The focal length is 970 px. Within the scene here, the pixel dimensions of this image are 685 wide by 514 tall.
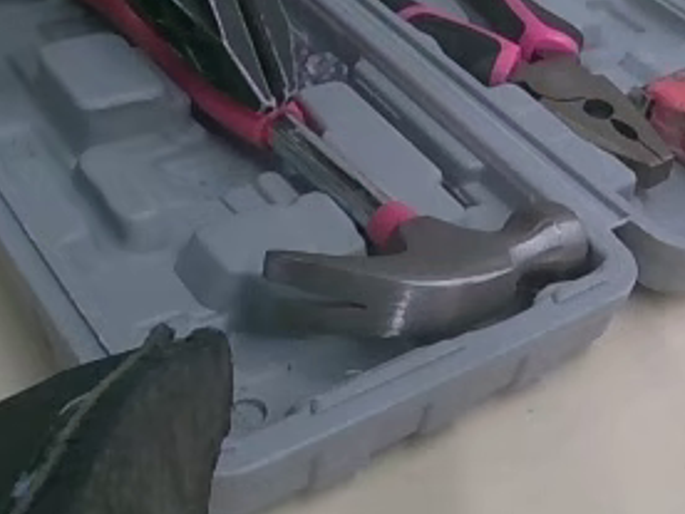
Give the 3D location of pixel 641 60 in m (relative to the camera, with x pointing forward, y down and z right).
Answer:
(0.292, -0.061, 0.092)

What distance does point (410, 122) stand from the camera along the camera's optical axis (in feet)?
0.82

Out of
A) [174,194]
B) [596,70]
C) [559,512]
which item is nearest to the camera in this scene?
[559,512]

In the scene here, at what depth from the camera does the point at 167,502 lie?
0.08 m

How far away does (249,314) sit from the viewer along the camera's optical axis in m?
0.20

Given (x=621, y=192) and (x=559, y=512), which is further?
(x=621, y=192)

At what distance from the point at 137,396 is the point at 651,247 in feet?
0.55

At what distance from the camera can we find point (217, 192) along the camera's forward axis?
22.8 cm

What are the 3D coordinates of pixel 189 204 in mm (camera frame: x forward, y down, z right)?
(224, -11, -33)

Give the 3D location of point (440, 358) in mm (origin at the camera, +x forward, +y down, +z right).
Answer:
(189, 20, 19)

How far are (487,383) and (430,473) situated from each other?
21 millimetres

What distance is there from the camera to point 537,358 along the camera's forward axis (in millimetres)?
204

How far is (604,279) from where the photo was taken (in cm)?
20.8

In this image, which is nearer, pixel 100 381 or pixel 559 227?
pixel 100 381

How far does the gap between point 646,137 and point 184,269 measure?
5.05 inches

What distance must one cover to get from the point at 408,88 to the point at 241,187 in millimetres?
55

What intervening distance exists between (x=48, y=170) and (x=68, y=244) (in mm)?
28

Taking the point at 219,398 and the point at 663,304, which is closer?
the point at 219,398

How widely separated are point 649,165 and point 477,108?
0.155 feet

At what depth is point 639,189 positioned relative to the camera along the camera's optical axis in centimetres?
25.6

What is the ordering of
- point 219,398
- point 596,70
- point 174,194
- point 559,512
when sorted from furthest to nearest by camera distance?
point 596,70 → point 174,194 → point 559,512 → point 219,398

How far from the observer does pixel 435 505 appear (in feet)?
0.62

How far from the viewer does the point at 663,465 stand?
0.20 m
